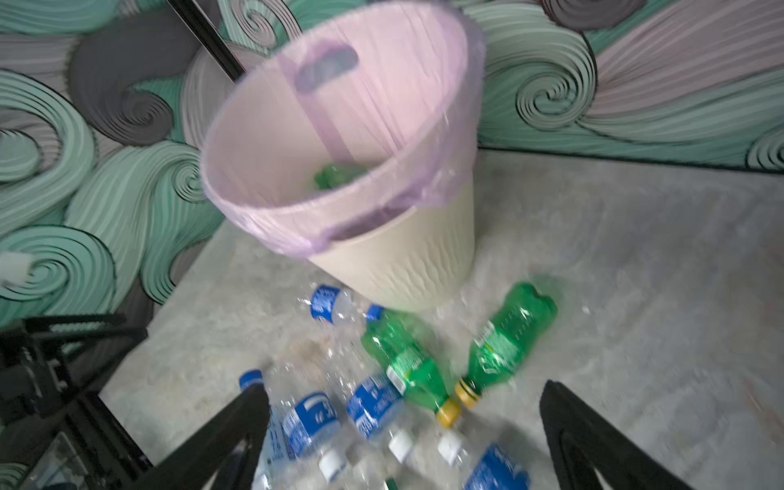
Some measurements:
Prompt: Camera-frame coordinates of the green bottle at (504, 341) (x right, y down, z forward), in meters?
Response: (0.121, 0.111, 0.328)

